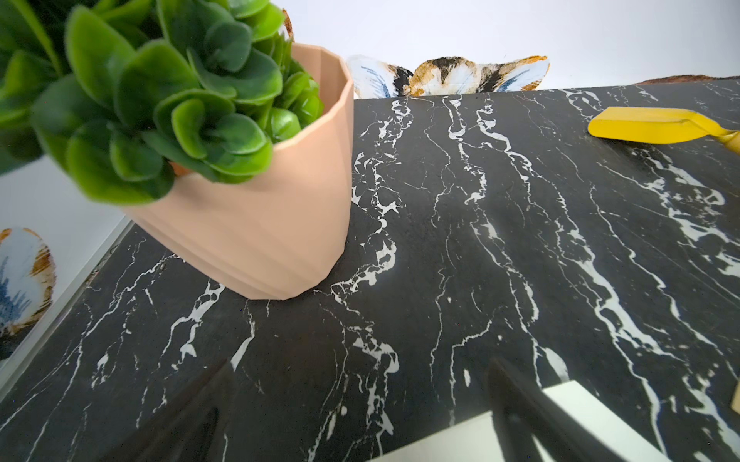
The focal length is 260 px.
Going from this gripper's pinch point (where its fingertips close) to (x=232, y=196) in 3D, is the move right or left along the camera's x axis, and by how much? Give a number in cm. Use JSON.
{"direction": "left", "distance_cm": 4.9}

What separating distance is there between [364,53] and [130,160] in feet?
1.20

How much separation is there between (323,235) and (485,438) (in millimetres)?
130

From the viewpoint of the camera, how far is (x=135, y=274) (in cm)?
21.3

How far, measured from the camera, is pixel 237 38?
3.16 inches

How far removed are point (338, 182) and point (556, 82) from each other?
1.391ft

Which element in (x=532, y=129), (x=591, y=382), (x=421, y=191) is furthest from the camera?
(x=532, y=129)

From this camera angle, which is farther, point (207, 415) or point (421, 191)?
point (421, 191)

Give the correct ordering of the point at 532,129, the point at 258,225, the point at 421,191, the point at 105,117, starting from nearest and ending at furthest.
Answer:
the point at 105,117, the point at 258,225, the point at 421,191, the point at 532,129

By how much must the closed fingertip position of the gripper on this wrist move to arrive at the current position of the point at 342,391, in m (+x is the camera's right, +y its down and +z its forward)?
(-0.012, 0.041, 0.056)

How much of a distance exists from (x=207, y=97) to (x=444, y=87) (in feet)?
1.29

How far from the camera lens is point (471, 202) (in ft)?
0.78

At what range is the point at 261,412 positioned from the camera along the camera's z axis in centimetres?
14.8

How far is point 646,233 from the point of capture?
0.663 feet

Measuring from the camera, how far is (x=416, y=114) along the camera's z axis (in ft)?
1.11

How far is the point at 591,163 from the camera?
0.26 meters

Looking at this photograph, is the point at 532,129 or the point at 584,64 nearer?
the point at 532,129

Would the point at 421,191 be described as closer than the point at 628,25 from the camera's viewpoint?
Yes

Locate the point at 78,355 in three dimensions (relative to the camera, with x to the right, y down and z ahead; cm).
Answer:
(-19.4, 8.3, 17.6)

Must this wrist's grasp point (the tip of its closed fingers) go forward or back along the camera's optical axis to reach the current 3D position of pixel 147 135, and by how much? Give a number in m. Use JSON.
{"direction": "back", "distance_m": 0.025}

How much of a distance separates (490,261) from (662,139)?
224mm

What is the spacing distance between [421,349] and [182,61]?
0.17 m

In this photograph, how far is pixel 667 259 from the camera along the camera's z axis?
0.19m

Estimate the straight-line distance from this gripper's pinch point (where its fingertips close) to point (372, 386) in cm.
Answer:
6.9

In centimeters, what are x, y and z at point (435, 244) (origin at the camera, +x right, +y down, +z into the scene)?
(5.9, 1.5, 21.0)

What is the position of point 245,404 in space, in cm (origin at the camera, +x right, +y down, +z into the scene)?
(-6.8, 9.8, 15.1)

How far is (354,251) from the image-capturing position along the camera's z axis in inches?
8.34
